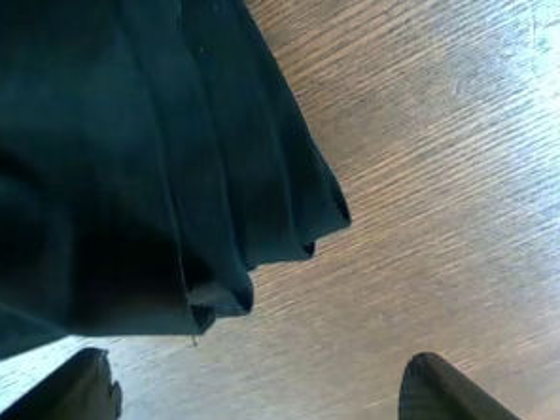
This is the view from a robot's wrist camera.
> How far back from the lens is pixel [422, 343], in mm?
Roughly 255 mm
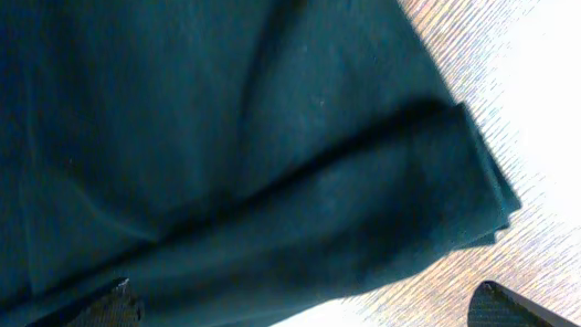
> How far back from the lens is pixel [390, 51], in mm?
Roughly 153 mm
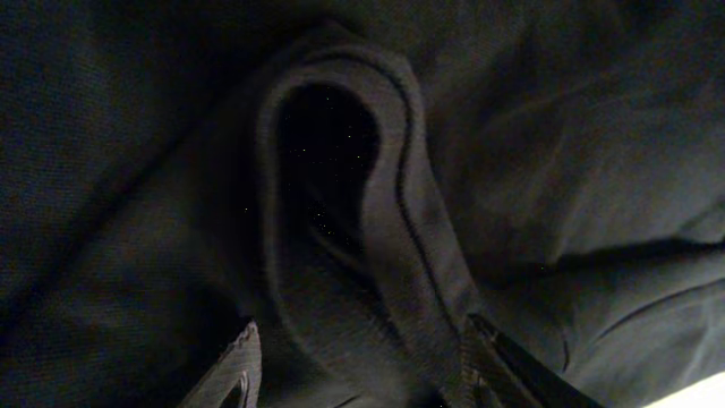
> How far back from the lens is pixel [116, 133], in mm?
Roughly 82 mm
